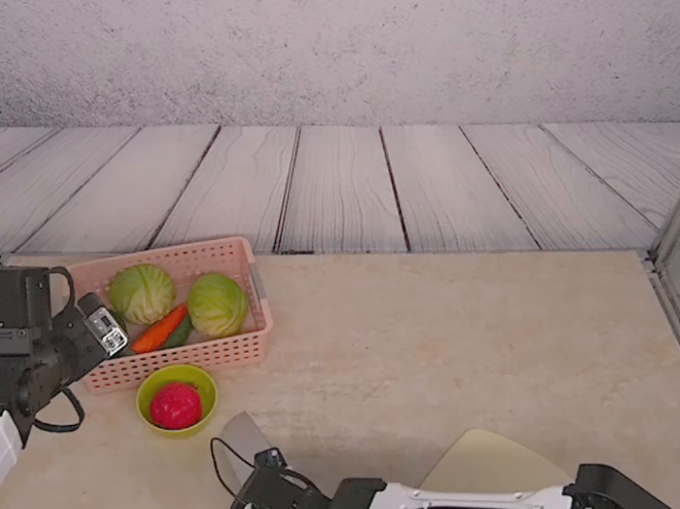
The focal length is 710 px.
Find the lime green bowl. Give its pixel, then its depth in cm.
(152, 381), 101.6 cm
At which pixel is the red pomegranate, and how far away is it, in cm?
(177, 405), 96.7 cm
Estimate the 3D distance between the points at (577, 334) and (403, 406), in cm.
31.9
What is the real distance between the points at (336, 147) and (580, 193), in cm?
41.9
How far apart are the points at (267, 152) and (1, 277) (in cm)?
59.2
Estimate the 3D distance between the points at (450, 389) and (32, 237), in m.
0.756
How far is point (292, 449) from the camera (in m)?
0.995
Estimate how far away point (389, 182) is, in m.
1.154
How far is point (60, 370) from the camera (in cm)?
67.7
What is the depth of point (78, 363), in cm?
73.2
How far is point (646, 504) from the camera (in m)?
0.508
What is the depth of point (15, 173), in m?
1.146
